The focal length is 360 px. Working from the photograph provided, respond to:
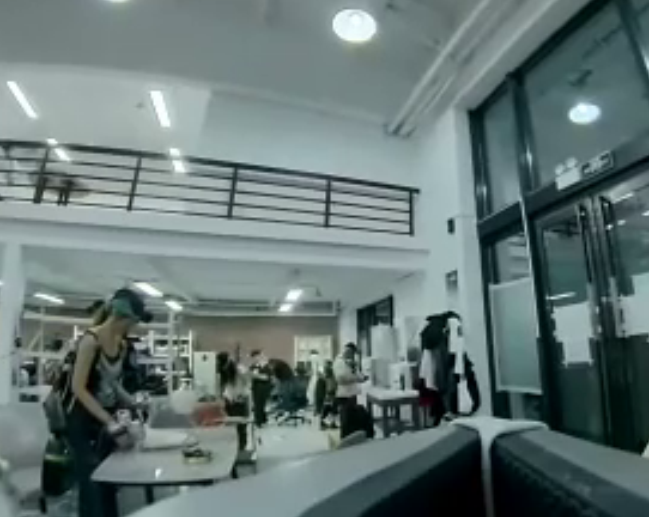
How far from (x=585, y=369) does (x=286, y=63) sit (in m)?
5.720

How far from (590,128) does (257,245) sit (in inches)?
162.99

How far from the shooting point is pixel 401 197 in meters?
5.667

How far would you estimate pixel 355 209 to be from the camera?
5492mm

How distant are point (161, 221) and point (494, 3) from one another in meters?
4.661

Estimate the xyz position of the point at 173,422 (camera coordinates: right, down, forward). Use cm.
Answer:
(-130.3, 130.5, 301.0)

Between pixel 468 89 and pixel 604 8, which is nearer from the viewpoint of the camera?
pixel 604 8

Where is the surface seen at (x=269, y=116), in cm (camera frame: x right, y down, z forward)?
(-90.9, -210.9, 554.9)

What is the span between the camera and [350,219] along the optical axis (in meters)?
5.476

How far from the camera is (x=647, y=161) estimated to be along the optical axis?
197.9 cm

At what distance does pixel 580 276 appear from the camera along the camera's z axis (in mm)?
2686

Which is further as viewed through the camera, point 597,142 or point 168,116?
point 168,116

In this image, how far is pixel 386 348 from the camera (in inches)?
218.38

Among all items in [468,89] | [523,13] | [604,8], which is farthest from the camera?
[468,89]

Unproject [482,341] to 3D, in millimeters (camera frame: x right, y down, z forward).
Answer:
(1846, 1034, 4034)

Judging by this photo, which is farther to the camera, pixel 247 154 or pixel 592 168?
pixel 247 154

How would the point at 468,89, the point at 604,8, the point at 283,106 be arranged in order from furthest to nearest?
1. the point at 283,106
2. the point at 468,89
3. the point at 604,8

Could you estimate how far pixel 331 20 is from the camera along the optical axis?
5.057 m

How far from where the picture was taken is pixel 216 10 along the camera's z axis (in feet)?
17.155

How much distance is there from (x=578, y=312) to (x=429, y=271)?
8.343 ft

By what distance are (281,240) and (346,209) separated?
1136 mm

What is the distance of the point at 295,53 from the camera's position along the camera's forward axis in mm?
5445

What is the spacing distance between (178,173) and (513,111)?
4447 millimetres
